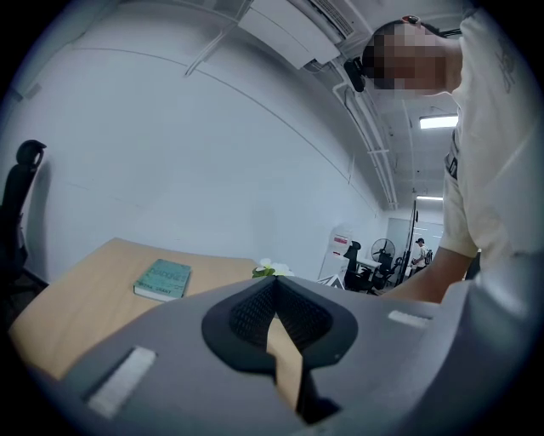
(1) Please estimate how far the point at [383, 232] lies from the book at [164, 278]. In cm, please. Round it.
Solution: 596 cm
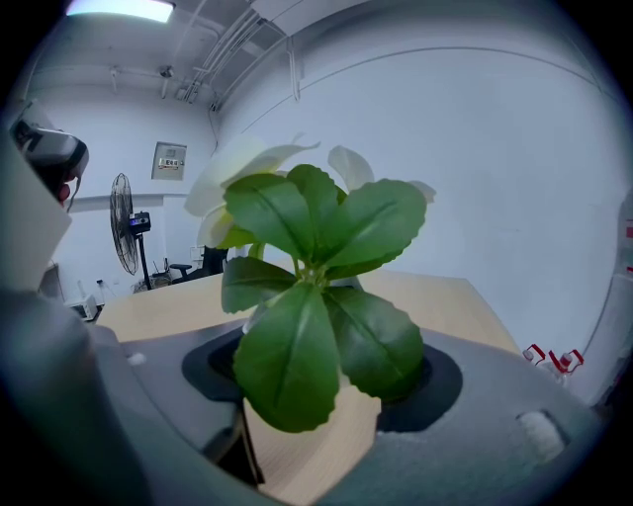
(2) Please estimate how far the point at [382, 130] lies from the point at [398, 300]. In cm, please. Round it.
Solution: 79 cm
